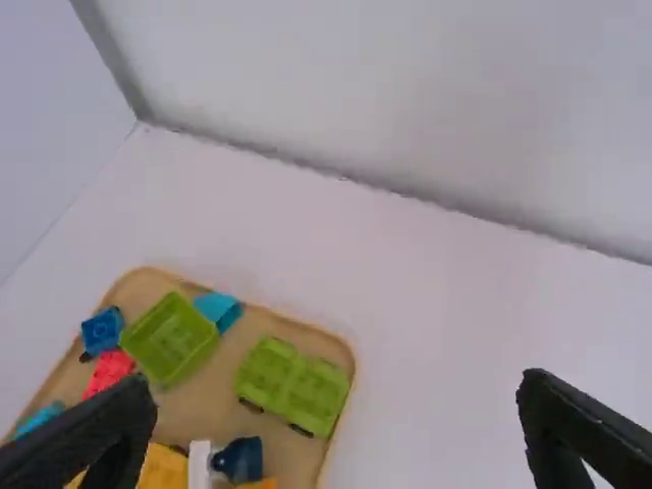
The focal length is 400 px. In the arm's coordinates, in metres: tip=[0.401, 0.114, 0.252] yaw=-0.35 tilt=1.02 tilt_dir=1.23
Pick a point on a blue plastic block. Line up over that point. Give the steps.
Blue plastic block: at (102, 330)
Spot straight below the gripper: (342, 469)
Gap right in the image ≈ -0.225 m
Gap up in the image ≈ 0.115 m
Image right, in the arm's axes = (cos(yaw), sin(yaw)) = (cos(-0.35), sin(-0.35)) = (0.939, -0.343)
Image up, in the arm's axes = (-sin(yaw), cos(yaw)) = (0.343, 0.939)
Move = gap right · image right + gap up · image up = -0.225 · (0.939, -0.343) + 0.115 · (0.343, 0.939) = (-0.172, 0.185) m
New position = tip + move = (0.401, 0.114) + (-0.172, 0.185) = (0.229, 0.299) m
Length of the move = √((-0.172)² + 0.185²) = 0.253 m
Lined up to begin with (within 0.02 m)? 0.253 ≥ 0.02, so no
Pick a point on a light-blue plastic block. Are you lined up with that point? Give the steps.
Light-blue plastic block: at (220, 309)
Spot straight below the gripper: (342, 469)
Gap right in the image ≈ -0.112 m
Gap up in the image ≈ 0.133 m
Image right, in the arm's axes = (cos(yaw), sin(yaw)) = (cos(-0.35), sin(-0.35)) = (0.939, -0.343)
Image up, in the arm's axes = (-sin(yaw), cos(yaw)) = (0.343, 0.939)
Move = gap right · image right + gap up · image up = -0.112 · (0.939, -0.343) + 0.133 · (0.343, 0.939) = (-0.060, 0.163) m
New position = tip + move = (0.401, 0.114) + (-0.060, 0.163) = (0.341, 0.277) m
Length of the move = √((-0.060)² + 0.163²) = 0.174 m
Lined up (within 0.02 m)? 0.174 ≥ 0.02, so no
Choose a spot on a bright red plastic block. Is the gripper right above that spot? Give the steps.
Bright red plastic block: at (108, 372)
Spot straight below the gripper: (342, 469)
Gap right in the image ≈ -0.215 m
Gap up in the image ≈ 0.079 m
Image right, in the arm's axes = (cos(yaw), sin(yaw)) = (cos(-0.35), sin(-0.35)) = (0.939, -0.343)
Image up, in the arm's axes = (-sin(yaw), cos(yaw)) = (0.343, 0.939)
Move = gap right · image right + gap up · image up = -0.215 · (0.939, -0.343) + 0.079 · (0.343, 0.939) = (-0.175, 0.148) m
New position = tip + move = (0.401, 0.114) + (-0.175, 0.148) = (0.226, 0.262) m
Length of the move = √((-0.175)² + 0.148²) = 0.229 m
Lined up (within 0.02 m)? 0.229 ≥ 0.02, so no
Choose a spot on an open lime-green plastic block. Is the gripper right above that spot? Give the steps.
Open lime-green plastic block: at (169, 339)
Spot straight below the gripper: (342, 469)
Gap right in the image ≈ -0.156 m
Gap up in the image ≈ 0.104 m
Image right, in the arm's axes = (cos(yaw), sin(yaw)) = (cos(-0.35), sin(-0.35)) = (0.939, -0.343)
Image up, in the arm's axes = (-sin(yaw), cos(yaw)) = (0.343, 0.939)
Move = gap right · image right + gap up · image up = -0.156 · (0.939, -0.343) + 0.104 · (0.343, 0.939) = (-0.111, 0.151) m
New position = tip + move = (0.401, 0.114) + (-0.111, 0.151) = (0.290, 0.265) m
Length of the move = √((-0.111)² + 0.151²) = 0.187 m
Lined up (within 0.02 m)? 0.187 ≥ 0.02, so no
